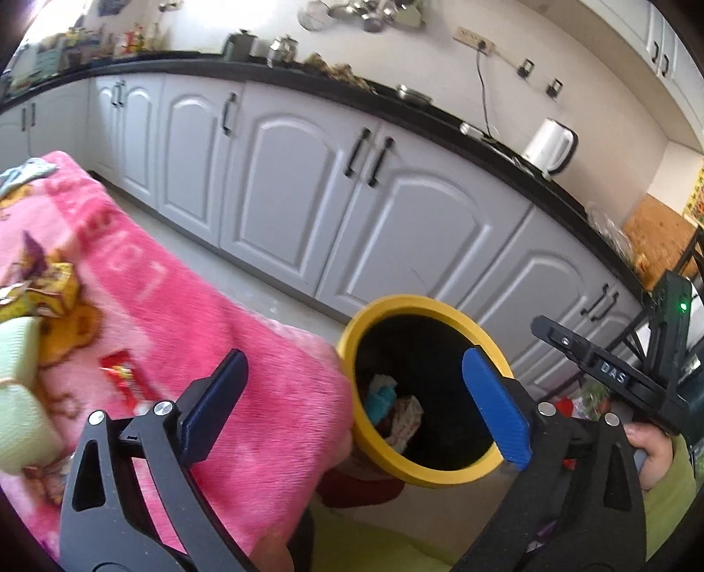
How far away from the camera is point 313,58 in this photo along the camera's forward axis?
778mm

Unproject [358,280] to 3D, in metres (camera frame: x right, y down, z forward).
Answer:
(0.019, 0.000, 0.798)

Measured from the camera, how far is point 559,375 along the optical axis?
0.75m

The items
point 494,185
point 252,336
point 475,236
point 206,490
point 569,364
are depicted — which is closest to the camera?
point 206,490

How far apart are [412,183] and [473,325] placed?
0.36 meters

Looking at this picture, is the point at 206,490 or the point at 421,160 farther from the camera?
the point at 421,160

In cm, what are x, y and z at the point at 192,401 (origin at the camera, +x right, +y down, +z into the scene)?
(-5.2, 4.0, 7.2)

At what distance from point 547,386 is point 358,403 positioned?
0.98 m

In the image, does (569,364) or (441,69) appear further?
(441,69)

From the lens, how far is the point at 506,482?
0.67 metres

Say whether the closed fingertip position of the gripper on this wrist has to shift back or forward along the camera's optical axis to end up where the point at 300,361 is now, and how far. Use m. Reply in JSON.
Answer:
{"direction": "forward", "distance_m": 0.075}

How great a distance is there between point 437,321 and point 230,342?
12.44 inches

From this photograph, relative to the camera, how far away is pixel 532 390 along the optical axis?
83.2 cm

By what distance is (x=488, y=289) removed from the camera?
0.68 metres

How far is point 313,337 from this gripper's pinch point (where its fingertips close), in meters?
0.12

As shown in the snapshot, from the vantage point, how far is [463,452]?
31.3 cm

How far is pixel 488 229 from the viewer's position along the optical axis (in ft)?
1.93

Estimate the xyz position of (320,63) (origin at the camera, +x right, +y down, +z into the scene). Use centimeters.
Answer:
(-12.0, -83.1, 78.9)

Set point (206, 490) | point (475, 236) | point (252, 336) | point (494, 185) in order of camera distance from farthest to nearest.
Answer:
point (475, 236)
point (494, 185)
point (252, 336)
point (206, 490)

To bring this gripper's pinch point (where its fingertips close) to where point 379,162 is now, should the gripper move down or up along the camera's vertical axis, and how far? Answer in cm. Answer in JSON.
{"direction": "up", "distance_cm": 30.4}

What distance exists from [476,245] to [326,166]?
0.42 metres

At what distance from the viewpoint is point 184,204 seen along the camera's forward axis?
33.71 inches

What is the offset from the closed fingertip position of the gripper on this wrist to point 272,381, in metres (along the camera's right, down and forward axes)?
(-0.059, 0.041, 0.056)

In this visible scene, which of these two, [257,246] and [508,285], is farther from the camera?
[257,246]

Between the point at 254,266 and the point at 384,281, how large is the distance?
0.46m

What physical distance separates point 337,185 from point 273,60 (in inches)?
25.44

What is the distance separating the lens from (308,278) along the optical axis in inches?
33.87
